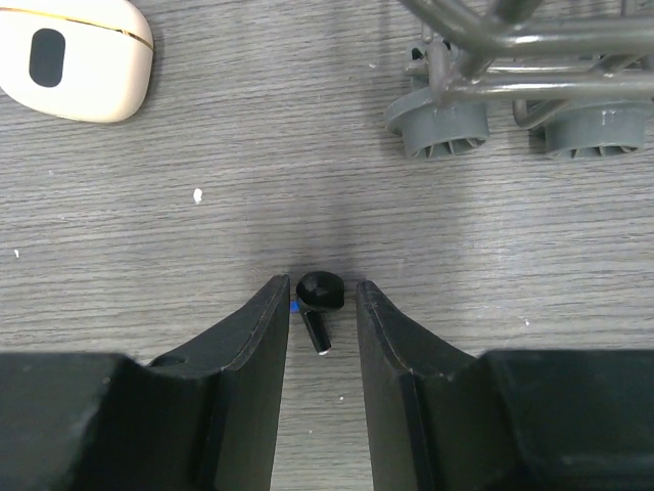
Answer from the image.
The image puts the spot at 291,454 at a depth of 16 cm.
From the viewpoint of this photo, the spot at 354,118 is 15 cm away.
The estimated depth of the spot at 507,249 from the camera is 15 cm.
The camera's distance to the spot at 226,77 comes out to 15 cm.
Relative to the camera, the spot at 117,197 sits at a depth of 16 cm.
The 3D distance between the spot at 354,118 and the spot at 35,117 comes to 13 cm.
